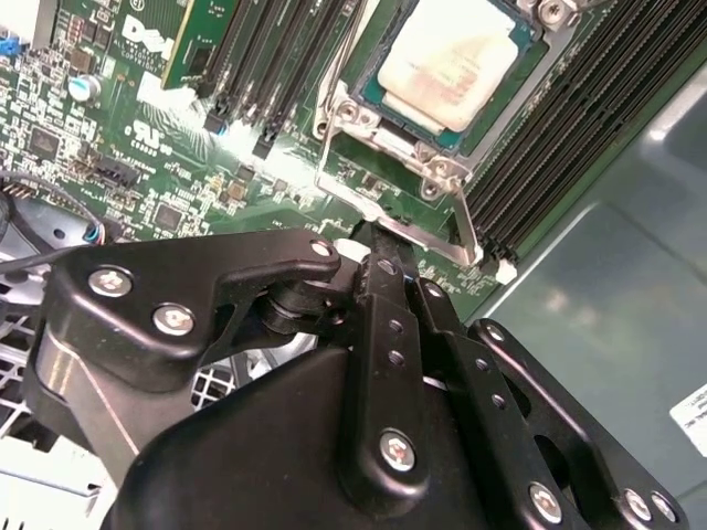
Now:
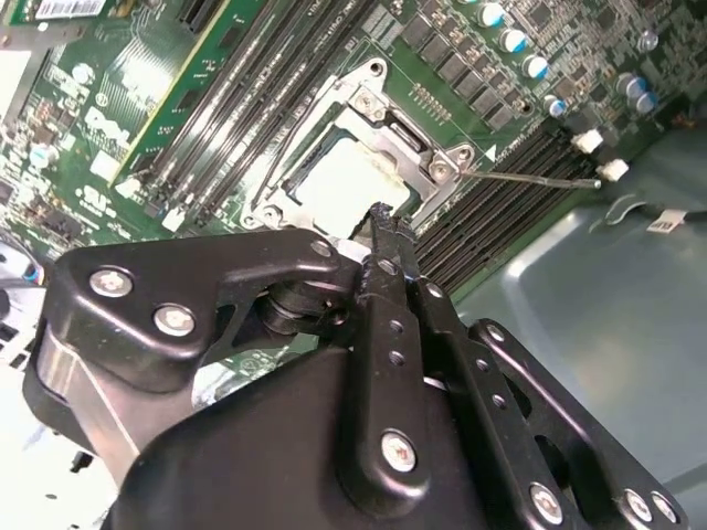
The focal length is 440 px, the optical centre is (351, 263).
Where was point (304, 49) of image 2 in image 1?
out of view
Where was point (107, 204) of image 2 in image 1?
[161, 139]
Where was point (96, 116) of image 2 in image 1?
[134, 26]
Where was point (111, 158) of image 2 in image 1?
[157, 78]
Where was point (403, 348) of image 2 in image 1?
on the gripper
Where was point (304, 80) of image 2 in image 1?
out of view
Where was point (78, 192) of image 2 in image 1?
[128, 130]
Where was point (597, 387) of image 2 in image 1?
out of view
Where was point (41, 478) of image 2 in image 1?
hidden
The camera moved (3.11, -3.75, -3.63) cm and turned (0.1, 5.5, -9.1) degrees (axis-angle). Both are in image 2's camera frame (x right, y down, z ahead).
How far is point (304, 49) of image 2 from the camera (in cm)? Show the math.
Match in image 1: out of view, so can't triangulate
Depth ≈ 17.8 cm
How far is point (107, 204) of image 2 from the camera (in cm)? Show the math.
Match in image 1: (161, 139)
Lens distortion: small
With the camera's turn undone = (161, 139) rotated by (-0.1, -5.5, 9.1) degrees = (132, 101)
Disparity in y = 101 − 204 = -103 px
Pixels from centre = 101 − 263 = -162 px
Depth = (focal length × move down − pixels from centre × move ahead) / disparity = (440 × (-3.75) − (-162) × (-3.63)) / (-103) = (-1650 − 588.06) / (-103) = -2238.06 / (-103) = 21.7 cm
